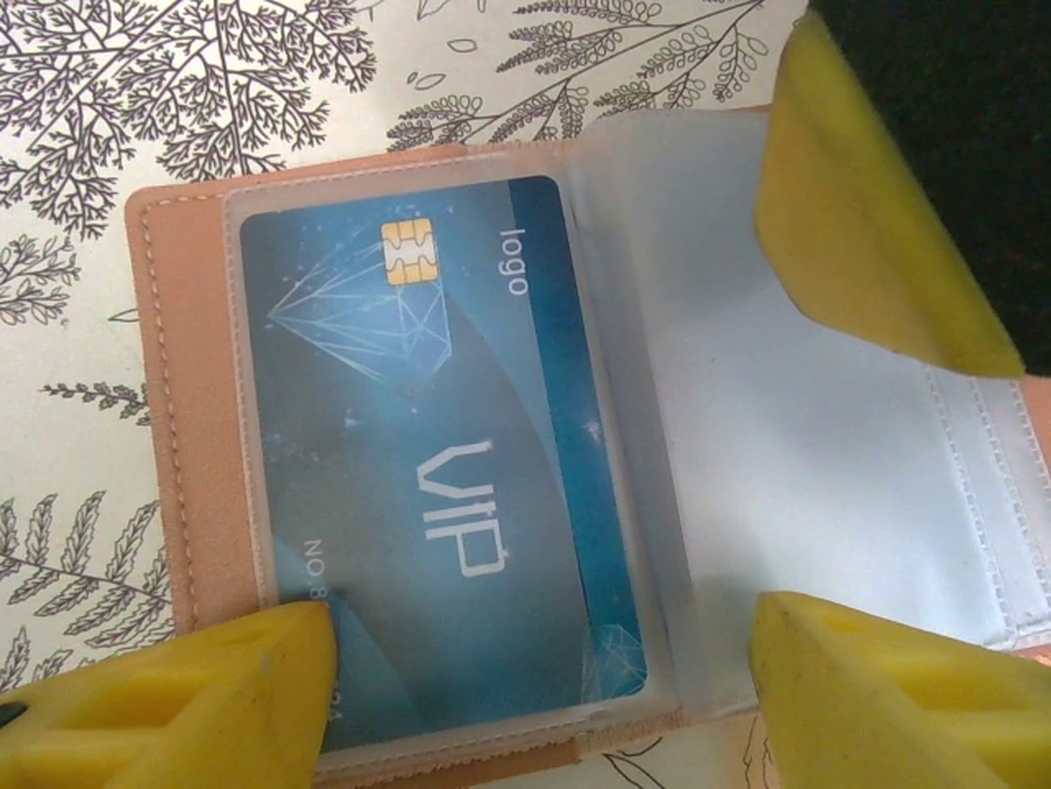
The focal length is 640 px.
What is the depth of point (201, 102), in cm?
12.2
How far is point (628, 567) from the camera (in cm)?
10.2
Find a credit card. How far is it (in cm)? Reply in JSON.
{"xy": [444, 502], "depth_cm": 10.2}
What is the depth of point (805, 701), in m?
0.08
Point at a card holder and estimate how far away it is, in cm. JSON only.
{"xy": [749, 418], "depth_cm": 10.3}
